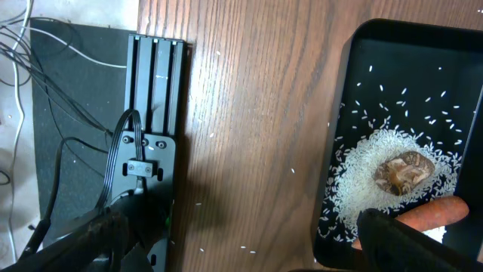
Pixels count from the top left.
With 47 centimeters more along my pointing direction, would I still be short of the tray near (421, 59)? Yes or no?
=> no
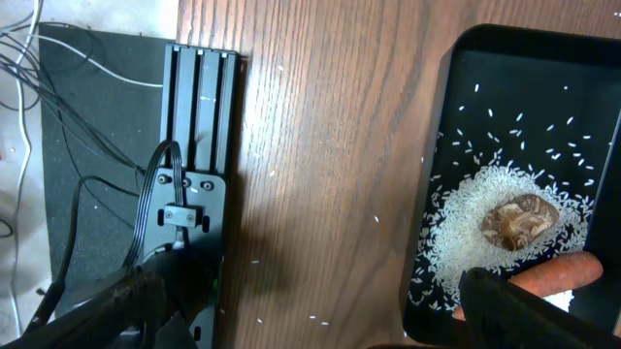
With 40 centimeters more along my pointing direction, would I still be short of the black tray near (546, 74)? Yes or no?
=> no
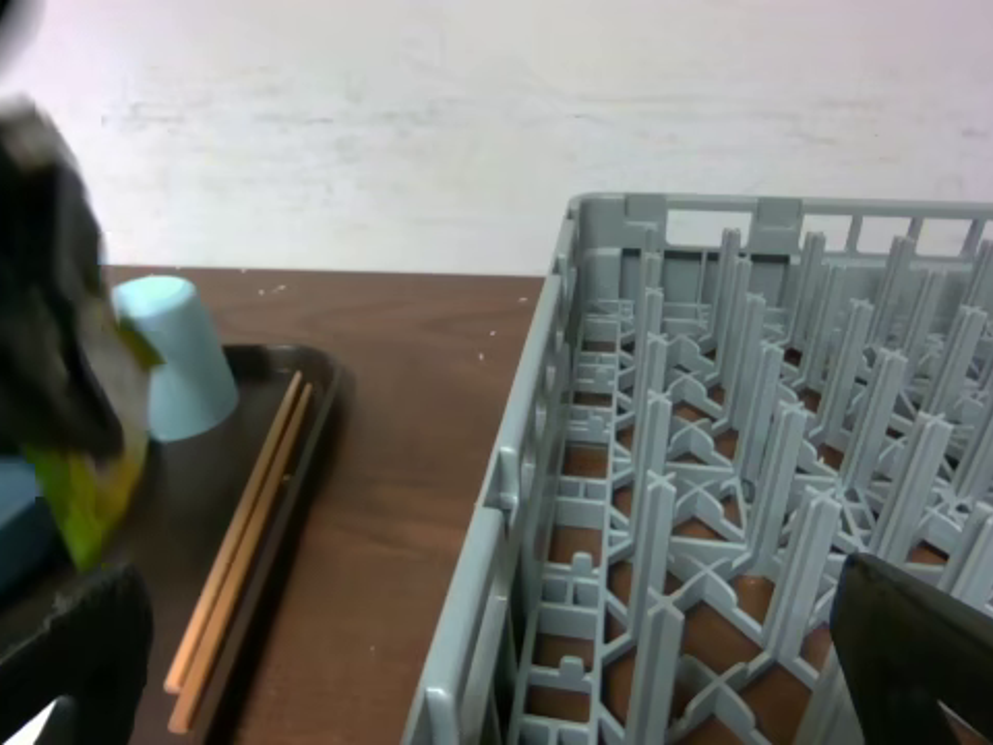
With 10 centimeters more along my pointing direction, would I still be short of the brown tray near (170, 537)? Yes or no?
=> yes
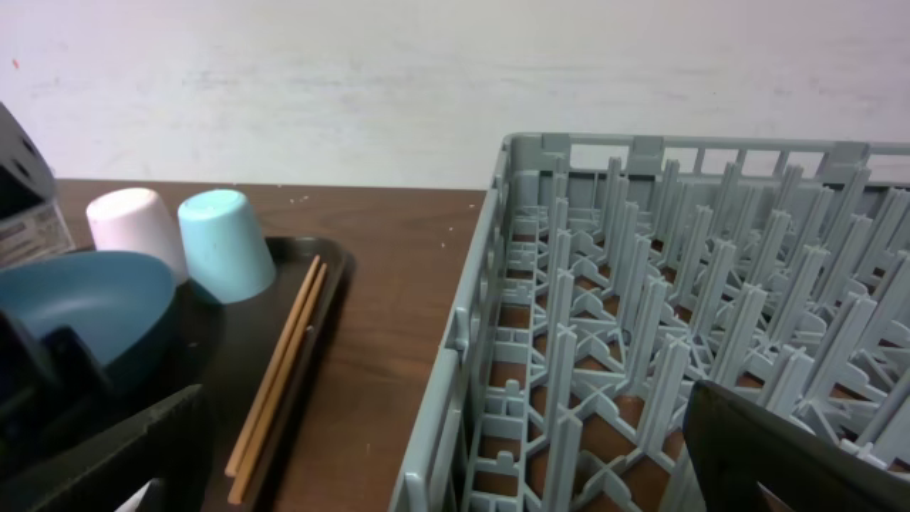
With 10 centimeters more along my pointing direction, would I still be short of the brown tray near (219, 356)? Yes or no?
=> yes
